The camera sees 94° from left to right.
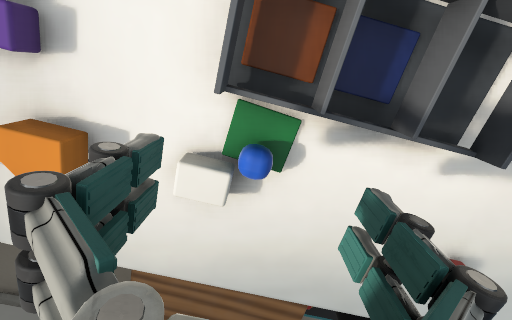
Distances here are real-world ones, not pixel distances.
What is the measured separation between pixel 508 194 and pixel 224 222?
1.067ft

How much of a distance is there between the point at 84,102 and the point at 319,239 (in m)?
0.302

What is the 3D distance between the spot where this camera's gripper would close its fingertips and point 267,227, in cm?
15.7

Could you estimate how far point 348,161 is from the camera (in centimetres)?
25.9

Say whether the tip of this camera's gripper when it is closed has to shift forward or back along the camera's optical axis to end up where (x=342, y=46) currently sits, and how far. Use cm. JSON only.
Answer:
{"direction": "forward", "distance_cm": 1.9}

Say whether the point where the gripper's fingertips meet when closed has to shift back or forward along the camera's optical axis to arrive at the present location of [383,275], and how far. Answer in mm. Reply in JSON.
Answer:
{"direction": "back", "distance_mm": 31}

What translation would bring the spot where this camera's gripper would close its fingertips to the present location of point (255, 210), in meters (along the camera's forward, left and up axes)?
(0.137, 0.002, -0.037)

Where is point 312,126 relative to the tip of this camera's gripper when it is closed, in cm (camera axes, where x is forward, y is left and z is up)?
(9.9, -5.7, 5.7)

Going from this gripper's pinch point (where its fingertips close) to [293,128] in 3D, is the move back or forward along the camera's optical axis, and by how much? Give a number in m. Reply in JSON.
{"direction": "forward", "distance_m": 0.096}

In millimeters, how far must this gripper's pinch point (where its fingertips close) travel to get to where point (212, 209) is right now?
151

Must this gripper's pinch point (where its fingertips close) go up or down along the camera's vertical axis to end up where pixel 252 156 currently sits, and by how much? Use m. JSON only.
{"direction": "up", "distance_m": 0.026}

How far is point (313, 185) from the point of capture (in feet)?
0.887

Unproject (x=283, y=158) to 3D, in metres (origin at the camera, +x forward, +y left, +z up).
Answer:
(0.255, -0.029, 0.002)

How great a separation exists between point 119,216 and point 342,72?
203 millimetres

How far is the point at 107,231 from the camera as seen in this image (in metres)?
0.098

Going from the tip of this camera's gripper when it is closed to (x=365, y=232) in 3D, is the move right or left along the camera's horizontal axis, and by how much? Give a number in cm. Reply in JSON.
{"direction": "right", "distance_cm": 6.6}

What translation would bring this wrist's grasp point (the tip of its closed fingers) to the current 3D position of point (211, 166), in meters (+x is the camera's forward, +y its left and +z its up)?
(0.091, 0.045, 0.016)

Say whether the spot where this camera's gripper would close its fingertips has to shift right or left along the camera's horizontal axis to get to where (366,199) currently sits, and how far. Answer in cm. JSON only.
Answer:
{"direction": "right", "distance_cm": 6.3}

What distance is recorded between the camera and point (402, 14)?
201 mm

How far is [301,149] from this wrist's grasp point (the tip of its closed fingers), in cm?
12.3
